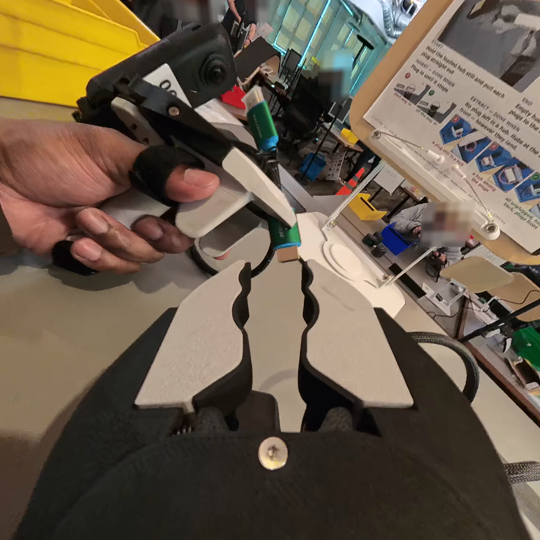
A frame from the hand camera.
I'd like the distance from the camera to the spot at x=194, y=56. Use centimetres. 19.1
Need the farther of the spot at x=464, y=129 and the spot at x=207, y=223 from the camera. spot at x=464, y=129
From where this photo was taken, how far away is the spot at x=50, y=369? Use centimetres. 15.1
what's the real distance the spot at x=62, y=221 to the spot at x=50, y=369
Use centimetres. 9.1
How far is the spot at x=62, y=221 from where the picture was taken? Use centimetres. 16.7
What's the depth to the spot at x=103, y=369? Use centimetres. 16.2
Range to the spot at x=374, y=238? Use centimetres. 159.6
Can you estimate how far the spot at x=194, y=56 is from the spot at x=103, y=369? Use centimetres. 22.8
